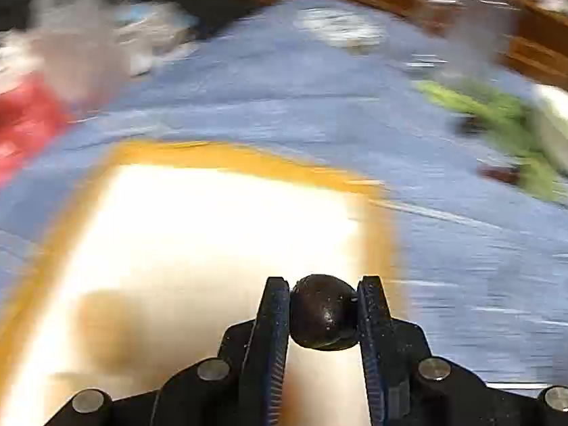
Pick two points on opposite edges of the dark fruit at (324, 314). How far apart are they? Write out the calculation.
Physical span ≈ 2.3 cm
Opposite edges: (324, 274), (324, 351)
Span in the image = 351 - 274 = 77 px
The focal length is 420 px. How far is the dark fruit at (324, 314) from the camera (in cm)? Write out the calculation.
Distance from the camera = focal length * physical span / span in the image = 420 * 2.3 / 77 = 12.5 cm
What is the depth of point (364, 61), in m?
0.53
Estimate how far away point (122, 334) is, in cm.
17.3
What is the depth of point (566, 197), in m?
0.40
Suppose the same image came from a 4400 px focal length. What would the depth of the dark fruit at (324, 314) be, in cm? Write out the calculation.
Distance from the camera = focal length * physical span / span in the image = 4400 * 2.3 / 77 = 131.4 cm
